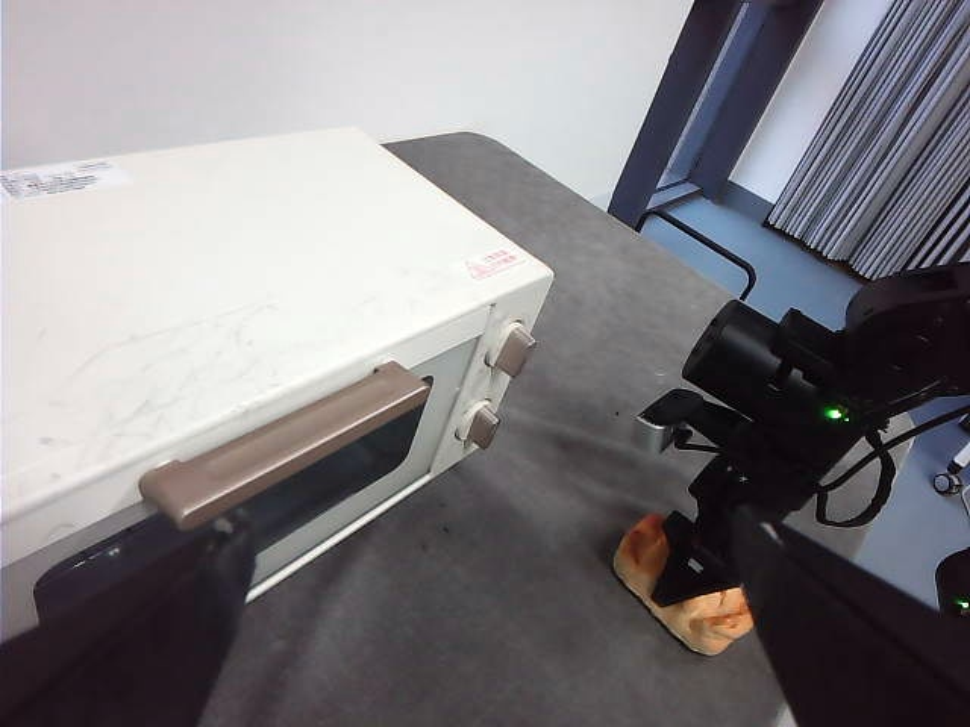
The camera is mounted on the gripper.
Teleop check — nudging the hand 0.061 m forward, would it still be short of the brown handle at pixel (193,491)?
yes

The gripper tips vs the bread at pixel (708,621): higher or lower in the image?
The gripper tips are higher in the image.

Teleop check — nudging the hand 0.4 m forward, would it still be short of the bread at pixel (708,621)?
no

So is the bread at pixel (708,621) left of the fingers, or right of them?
To center on the bread at pixel (708,621), the arm must translate right.

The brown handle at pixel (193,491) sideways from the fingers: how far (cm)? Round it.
The side-to-side move that centers the gripper on the brown handle at pixel (193,491) is 12 cm to the left.

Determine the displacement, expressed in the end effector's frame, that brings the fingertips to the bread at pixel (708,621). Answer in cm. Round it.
The fingertips will meet the bread at pixel (708,621) after a gripper-frame move of 15 cm to the right, 27 cm down and 29 cm forward.

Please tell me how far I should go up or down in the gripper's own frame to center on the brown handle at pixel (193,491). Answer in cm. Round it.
For the arm to point straight at the brown handle at pixel (193,491), its up/down shift in the tool frame is 7 cm down.

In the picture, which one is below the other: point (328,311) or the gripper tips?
In the picture, the gripper tips are below point (328,311).

